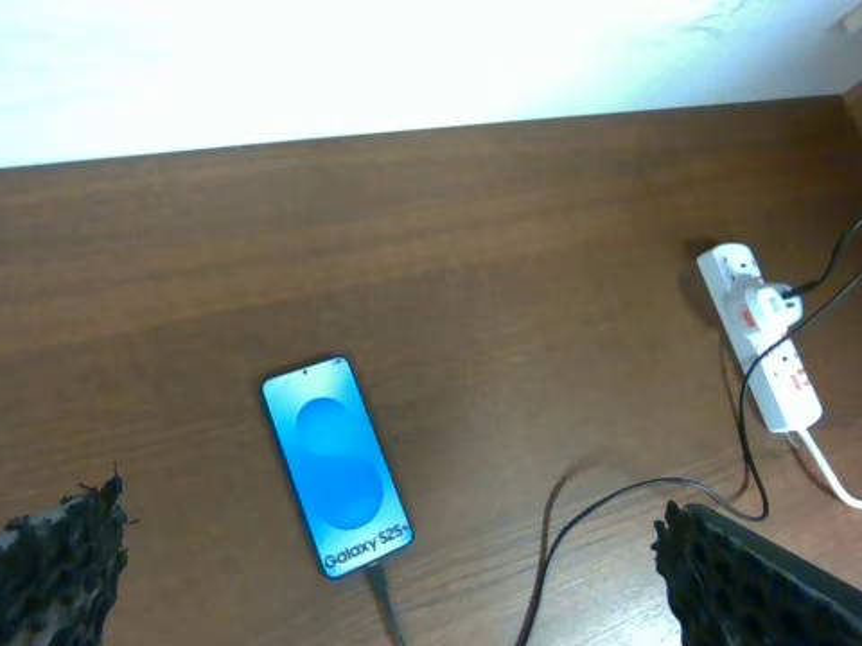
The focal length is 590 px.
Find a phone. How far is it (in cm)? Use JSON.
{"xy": [356, 519], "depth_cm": 44.2}
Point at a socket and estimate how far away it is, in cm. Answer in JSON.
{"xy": [783, 392], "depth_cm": 60.0}
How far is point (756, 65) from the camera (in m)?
0.69
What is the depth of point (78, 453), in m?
0.41
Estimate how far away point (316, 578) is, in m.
0.43
